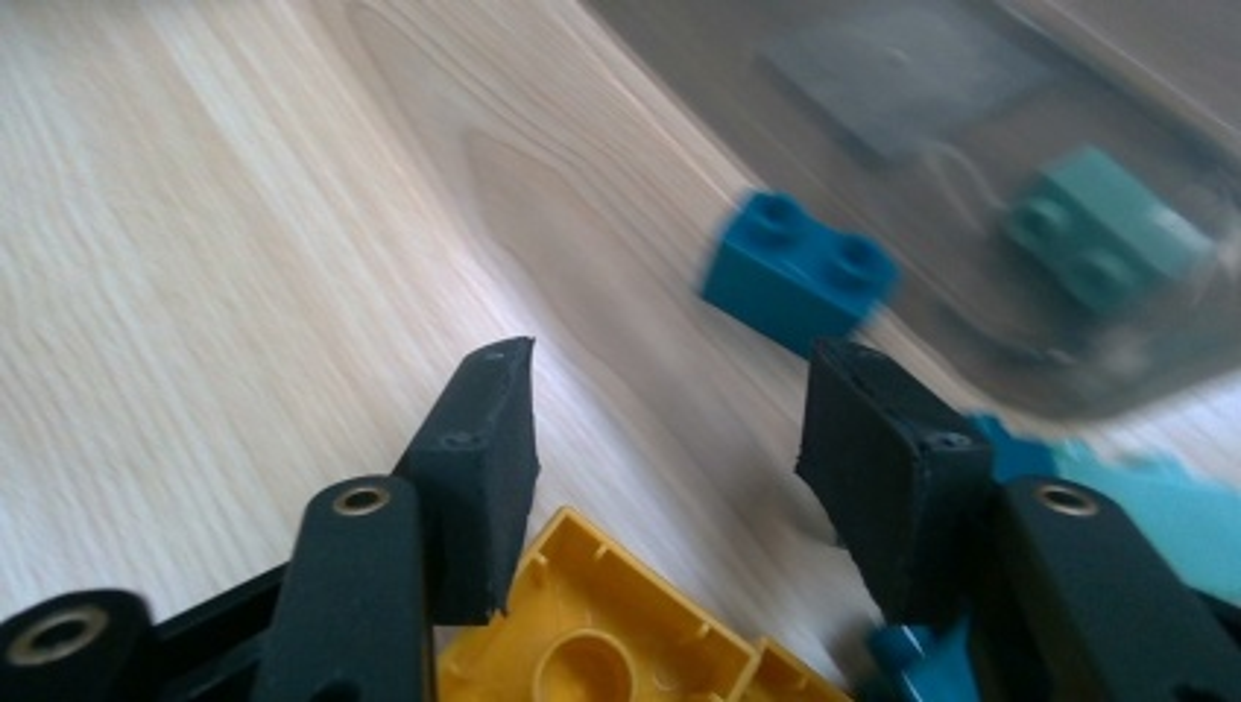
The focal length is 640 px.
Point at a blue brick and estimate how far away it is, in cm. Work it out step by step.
Location: (803, 276)
Opposite edges: (723, 232), (867, 316)
Size in the image = √((867 − 723)² + (316 − 232)²) = 167 px
Actual size ≈ 3.0 cm
Depth = focal length × actual size ÷ size in the image = 640 × 3.0 ÷ 167 = 11.5 cm
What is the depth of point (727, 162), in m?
0.152
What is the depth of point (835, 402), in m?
0.086
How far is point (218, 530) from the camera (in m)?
0.101
